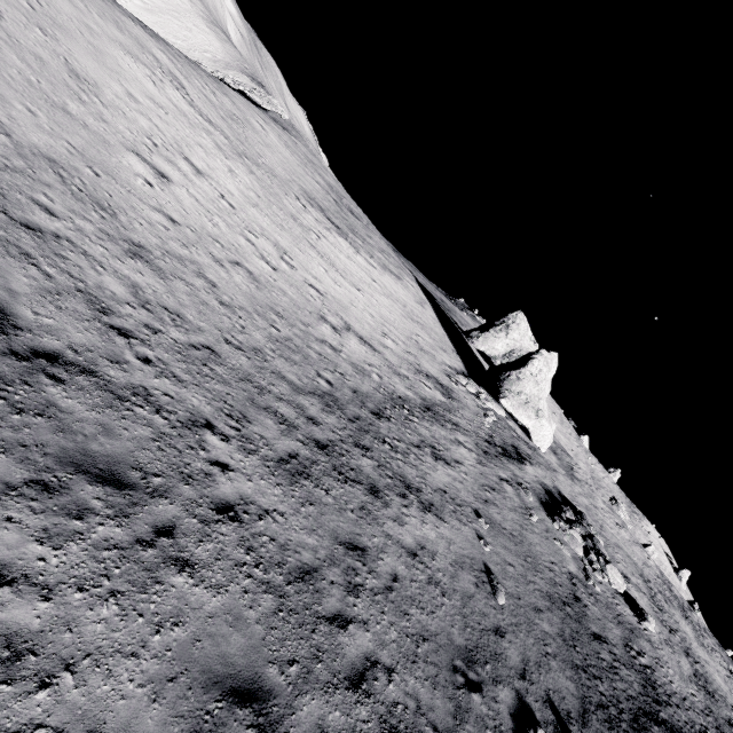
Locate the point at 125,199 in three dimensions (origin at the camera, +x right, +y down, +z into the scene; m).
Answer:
(-8.17, -5.65, 12.42)

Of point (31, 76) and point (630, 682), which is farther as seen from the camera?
point (630, 682)

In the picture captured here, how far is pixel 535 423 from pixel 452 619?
19.4m

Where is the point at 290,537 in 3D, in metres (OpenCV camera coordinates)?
(-1.73, 3.89, 8.33)

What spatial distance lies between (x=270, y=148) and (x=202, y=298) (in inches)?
837

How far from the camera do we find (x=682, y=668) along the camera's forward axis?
16.7 metres

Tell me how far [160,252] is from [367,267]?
1832cm

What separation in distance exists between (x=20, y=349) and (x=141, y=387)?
2146 mm

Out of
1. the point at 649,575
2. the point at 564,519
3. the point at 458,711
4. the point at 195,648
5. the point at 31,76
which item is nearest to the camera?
the point at 195,648

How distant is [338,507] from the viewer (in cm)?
1010

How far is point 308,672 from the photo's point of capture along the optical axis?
6.46m

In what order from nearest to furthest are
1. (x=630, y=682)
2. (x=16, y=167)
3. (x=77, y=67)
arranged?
(x=16, y=167), (x=630, y=682), (x=77, y=67)

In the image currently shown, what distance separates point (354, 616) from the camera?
7965mm

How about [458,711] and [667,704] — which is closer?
[458,711]

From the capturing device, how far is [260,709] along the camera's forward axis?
5.57m

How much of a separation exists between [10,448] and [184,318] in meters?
6.05

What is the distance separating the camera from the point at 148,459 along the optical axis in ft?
23.5

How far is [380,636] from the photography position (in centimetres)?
805

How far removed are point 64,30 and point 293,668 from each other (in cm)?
2374

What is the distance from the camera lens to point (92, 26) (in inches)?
663

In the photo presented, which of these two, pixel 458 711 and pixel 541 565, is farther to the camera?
pixel 541 565

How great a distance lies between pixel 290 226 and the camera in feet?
73.2

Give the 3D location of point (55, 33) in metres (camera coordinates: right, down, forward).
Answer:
(-12.30, -13.16, 14.50)
